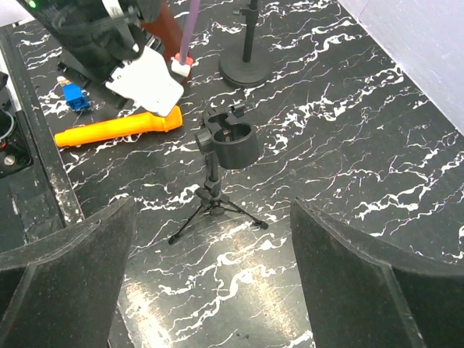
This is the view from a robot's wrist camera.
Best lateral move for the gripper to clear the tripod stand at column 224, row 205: left.
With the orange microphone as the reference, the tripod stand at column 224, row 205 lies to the right in the picture.
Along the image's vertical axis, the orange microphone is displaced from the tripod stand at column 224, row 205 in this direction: up.
